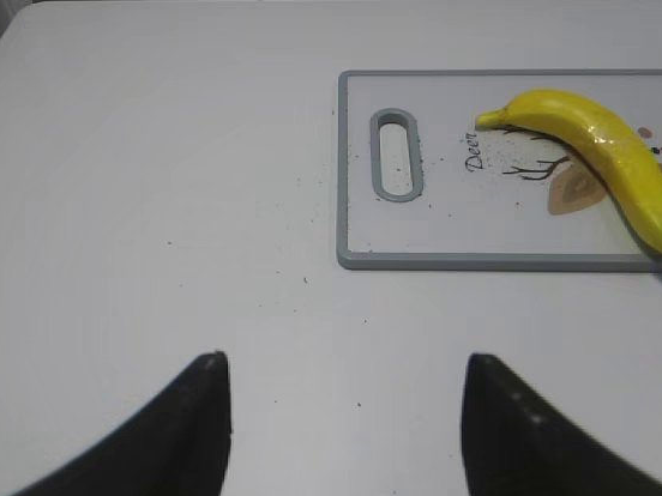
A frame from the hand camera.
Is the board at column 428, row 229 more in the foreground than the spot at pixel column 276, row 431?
no
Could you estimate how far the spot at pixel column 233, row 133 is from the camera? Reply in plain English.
The camera sees the spot at pixel column 233, row 133 at a depth of 51.0cm.
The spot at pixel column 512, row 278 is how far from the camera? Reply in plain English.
The range from the camera to the spot at pixel column 512, row 278 is 41.2cm.
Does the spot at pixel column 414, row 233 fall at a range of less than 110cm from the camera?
yes
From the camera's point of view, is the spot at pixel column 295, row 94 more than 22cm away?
yes
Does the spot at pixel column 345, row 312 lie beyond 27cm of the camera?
yes
